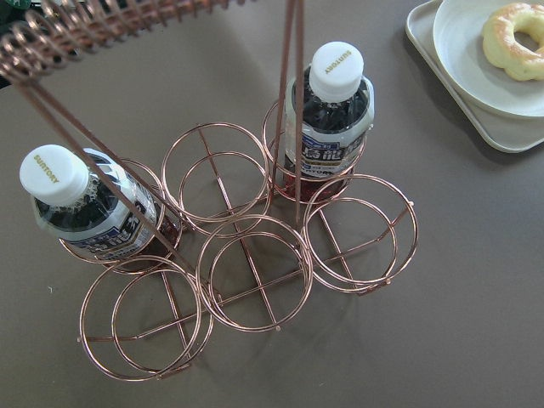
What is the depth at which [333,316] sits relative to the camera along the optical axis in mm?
389

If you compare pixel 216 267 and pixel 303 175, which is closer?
pixel 303 175

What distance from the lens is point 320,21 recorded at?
50.2 cm

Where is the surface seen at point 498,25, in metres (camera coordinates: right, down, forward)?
(0.261, -0.210, 0.454)

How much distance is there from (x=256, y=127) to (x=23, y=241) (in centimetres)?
27.9

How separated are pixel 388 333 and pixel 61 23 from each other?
0.368m

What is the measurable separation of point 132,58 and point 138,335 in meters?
0.329

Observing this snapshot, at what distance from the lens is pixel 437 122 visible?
1.489 ft

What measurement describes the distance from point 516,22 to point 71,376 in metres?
0.613

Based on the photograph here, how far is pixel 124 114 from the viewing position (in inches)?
18.27

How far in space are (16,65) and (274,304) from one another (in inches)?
12.78

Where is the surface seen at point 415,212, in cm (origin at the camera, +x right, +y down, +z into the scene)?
(15.2, 0.6, 42.2)

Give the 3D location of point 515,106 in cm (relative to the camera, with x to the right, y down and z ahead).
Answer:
(27.9, -11.4, 45.2)

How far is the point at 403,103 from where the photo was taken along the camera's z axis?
18.20 inches

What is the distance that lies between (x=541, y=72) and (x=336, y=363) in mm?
391

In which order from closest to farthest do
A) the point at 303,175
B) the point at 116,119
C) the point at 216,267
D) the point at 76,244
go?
the point at 76,244 < the point at 303,175 < the point at 216,267 < the point at 116,119

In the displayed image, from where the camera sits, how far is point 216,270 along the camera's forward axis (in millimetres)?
405

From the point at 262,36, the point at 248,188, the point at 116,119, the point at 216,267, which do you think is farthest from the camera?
the point at 262,36

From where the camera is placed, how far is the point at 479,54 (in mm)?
474

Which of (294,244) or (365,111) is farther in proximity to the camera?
(294,244)

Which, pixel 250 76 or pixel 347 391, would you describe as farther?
pixel 250 76

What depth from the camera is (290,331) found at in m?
0.386

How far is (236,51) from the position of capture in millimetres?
489
